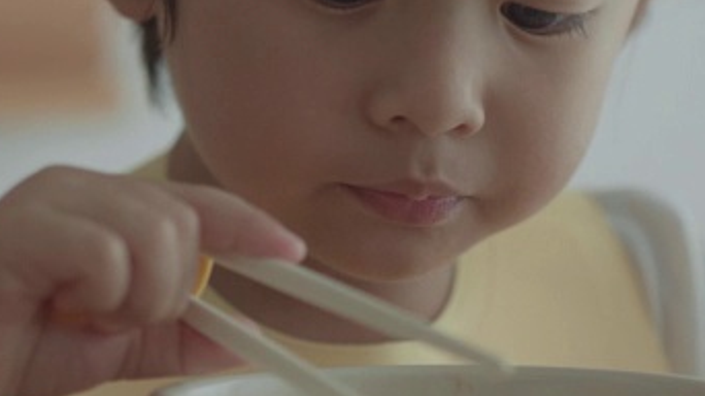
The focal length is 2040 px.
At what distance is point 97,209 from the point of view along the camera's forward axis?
691mm

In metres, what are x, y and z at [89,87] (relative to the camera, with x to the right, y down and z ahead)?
(-0.30, -0.12, 2.29)

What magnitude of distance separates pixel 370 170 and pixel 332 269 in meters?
0.16

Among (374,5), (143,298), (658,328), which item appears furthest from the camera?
(658,328)

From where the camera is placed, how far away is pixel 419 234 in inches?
35.2

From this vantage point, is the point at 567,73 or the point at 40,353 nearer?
the point at 40,353

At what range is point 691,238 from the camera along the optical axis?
1185mm

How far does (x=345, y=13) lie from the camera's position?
2.79 feet

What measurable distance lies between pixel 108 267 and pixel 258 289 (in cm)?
41

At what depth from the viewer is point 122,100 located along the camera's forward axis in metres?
2.35

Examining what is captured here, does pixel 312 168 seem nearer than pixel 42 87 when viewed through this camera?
Yes

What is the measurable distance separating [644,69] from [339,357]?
62.3 inches

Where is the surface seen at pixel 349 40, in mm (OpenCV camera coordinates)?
(-1, -65, 846)

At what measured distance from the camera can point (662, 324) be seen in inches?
46.1

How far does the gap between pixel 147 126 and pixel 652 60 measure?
2.17 feet

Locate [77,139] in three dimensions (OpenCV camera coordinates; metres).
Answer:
(-0.32, -0.07, 2.33)

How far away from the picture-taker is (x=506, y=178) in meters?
0.91

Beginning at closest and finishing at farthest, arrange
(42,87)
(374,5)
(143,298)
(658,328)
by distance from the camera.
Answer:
(143,298), (374,5), (658,328), (42,87)

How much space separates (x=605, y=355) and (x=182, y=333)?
0.41 m

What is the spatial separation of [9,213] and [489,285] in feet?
1.54

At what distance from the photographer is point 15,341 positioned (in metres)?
0.72

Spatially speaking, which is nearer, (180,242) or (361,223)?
(180,242)

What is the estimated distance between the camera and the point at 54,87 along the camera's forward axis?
2279mm
